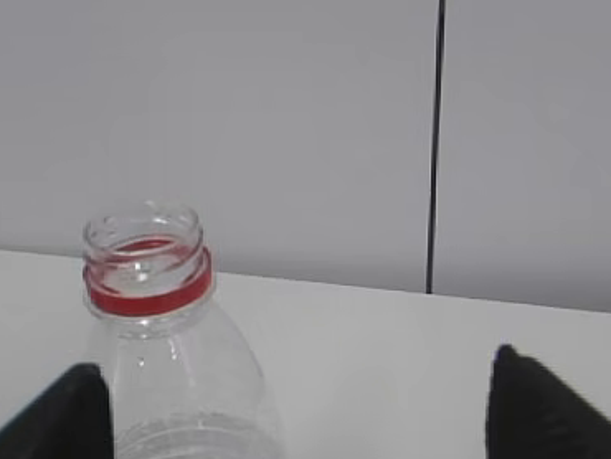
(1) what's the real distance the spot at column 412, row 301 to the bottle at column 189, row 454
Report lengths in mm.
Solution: It's about 381 millimeters.
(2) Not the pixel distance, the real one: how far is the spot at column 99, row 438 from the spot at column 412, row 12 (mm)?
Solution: About 431 millimeters.
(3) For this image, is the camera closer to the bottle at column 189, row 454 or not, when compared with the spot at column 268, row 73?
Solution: Yes
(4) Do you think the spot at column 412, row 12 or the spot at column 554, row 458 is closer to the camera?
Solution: The nearer one is the spot at column 554, row 458.
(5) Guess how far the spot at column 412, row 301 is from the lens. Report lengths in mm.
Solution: Looks like 573 millimeters.
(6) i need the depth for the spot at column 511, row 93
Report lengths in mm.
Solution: Its depth is about 511 millimeters.
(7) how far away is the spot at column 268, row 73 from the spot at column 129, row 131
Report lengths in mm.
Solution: Looks like 119 millimeters.
